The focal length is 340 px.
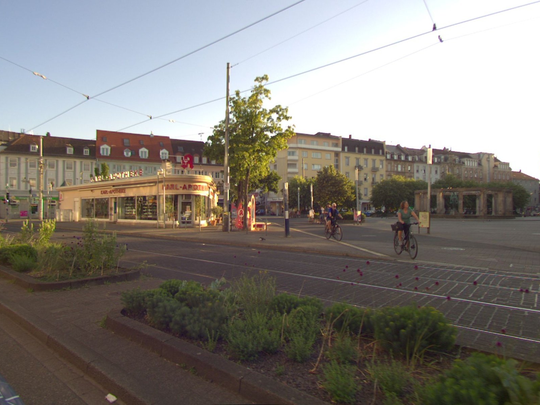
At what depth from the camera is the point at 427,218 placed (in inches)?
1661

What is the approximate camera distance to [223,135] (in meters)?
22.3

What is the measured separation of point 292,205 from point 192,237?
41.2 m

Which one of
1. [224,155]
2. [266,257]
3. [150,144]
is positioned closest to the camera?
[266,257]

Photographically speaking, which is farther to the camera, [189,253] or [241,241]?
[241,241]

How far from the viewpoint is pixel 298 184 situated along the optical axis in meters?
59.4

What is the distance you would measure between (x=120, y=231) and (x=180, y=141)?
56707 millimetres

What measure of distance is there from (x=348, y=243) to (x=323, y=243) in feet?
3.70

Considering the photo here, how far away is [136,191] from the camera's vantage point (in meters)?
28.6

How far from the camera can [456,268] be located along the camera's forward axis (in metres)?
8.76

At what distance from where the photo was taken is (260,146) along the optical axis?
2269 cm

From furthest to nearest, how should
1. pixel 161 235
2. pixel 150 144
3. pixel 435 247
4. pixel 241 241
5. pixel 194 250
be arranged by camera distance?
pixel 150 144 → pixel 161 235 → pixel 241 241 → pixel 435 247 → pixel 194 250

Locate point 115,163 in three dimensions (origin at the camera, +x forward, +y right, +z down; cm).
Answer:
(6540, -3083, -753)

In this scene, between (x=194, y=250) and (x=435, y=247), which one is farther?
(x=435, y=247)

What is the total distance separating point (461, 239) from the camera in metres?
16.8

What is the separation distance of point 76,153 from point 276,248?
211 ft

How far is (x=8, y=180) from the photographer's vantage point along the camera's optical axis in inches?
2249

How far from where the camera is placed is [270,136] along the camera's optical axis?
23.7 metres

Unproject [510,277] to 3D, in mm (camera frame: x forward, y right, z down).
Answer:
(7829, 5352, 1624)

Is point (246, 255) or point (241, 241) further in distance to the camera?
point (241, 241)

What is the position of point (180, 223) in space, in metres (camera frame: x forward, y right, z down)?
(26.40, -7.15, 1.64)

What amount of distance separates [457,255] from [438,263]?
1872mm

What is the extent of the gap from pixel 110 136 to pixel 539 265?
74658 millimetres
